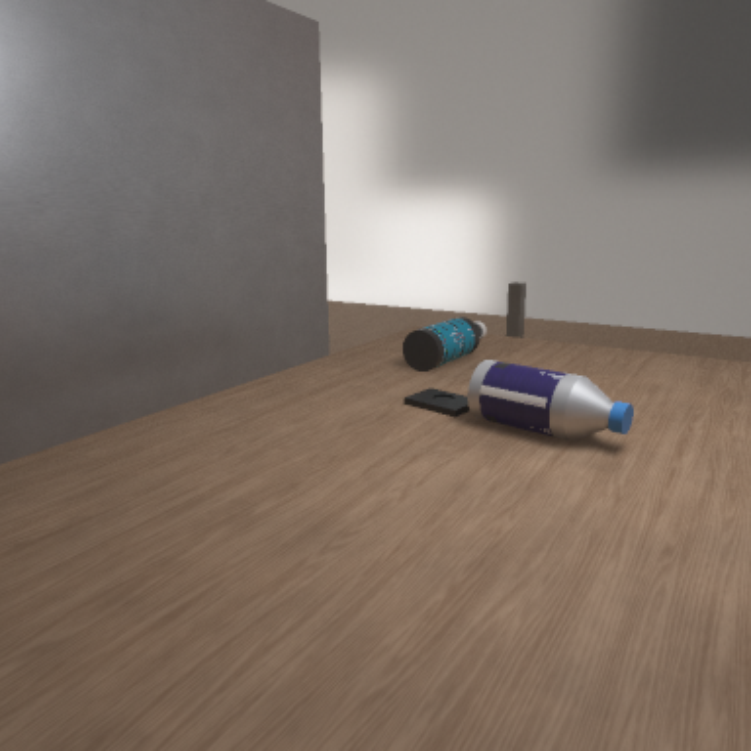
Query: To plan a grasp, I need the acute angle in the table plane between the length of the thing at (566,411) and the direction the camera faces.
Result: 48°
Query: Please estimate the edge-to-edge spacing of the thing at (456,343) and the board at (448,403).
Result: 9.8 centimeters
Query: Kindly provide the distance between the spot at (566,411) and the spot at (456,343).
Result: 33.4 centimeters
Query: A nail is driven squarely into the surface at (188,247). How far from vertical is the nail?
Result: 90°
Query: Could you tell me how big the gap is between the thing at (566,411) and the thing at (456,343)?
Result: 16.9 centimeters
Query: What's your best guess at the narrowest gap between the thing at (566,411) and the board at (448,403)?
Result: 2.4 centimeters
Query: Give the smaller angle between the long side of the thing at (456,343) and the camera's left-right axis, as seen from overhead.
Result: 54°
